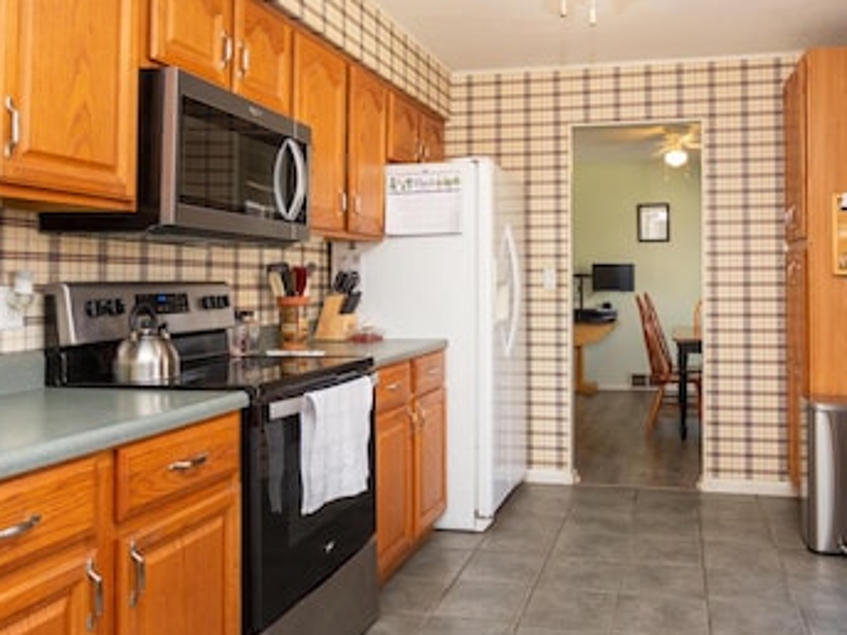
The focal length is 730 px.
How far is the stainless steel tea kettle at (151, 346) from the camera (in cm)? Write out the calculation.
Opposite edges: (147, 305), (147, 386)
True size ≈ 20.8 cm
Size in pixels = 386 - 305 = 81 px
Distance = focal length * true size / size in pixels = 730 * 20.8 / 81 = 187.5 cm
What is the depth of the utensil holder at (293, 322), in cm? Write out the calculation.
Opposite edges: (293, 295), (293, 349)
True size ≈ 21.7 cm
Size in pixels = 349 - 295 = 54 px
Distance = focal length * true size / size in pixels = 730 * 21.7 / 54 = 293.4 cm
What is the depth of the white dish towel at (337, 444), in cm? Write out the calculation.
Opposite edges: (371, 375), (302, 514)
True size ≈ 44.3 cm
Size in pixels = sqrt((371 - 302)^2 + (514 - 375)^2) = 155 px
Distance = focal length * true size / size in pixels = 730 * 44.3 / 155 = 208.6 cm
